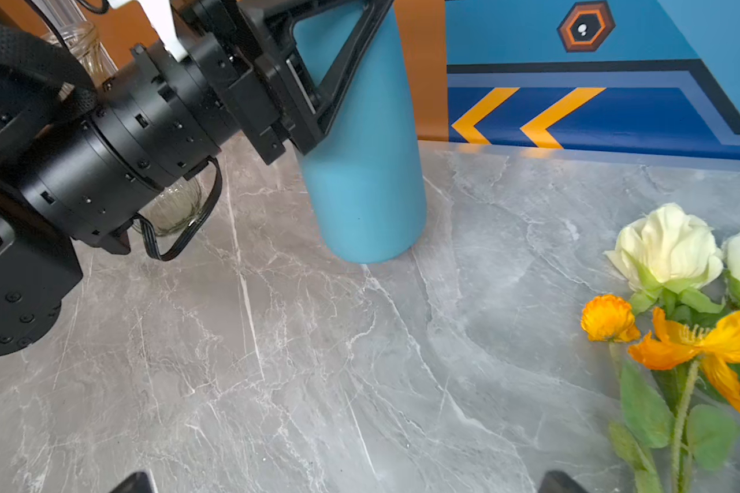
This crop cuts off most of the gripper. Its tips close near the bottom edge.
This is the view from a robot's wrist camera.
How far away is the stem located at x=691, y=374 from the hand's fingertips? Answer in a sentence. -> The straight-line distance between the gripper tips and the stem located at x=691, y=374 is 24.8 cm.
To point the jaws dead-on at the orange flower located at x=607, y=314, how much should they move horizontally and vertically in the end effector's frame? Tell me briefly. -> It's 19.6 cm to the right and 7.0 cm down.
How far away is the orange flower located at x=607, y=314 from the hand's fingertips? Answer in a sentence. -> The straight-line distance between the gripper tips and the orange flower located at x=607, y=314 is 27.3 cm.
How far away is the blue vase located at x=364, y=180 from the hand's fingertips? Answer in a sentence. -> The straight-line distance between the gripper tips and the blue vase located at x=364, y=180 is 21.9 cm.
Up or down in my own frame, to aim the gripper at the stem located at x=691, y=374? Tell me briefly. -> It's down.
